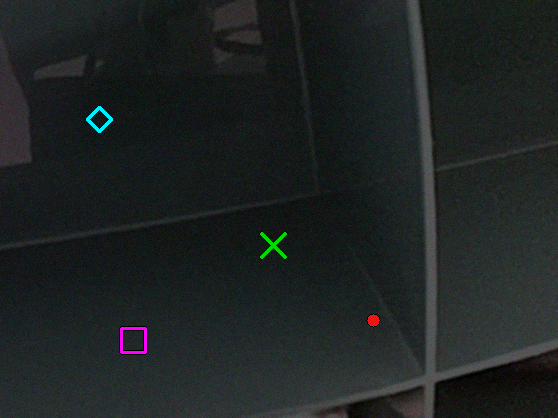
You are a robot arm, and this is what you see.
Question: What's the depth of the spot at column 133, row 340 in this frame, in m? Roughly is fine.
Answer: approx. 0.11 m

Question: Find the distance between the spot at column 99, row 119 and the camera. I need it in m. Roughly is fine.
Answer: approx. 0.14 m

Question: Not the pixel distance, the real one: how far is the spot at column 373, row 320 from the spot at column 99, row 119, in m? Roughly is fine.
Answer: approx. 0.07 m

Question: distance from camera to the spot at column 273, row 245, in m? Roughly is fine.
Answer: approx. 0.13 m

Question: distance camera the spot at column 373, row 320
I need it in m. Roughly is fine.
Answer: approx. 0.11 m

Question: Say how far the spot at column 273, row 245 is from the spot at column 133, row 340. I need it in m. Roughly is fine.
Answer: approx. 0.04 m

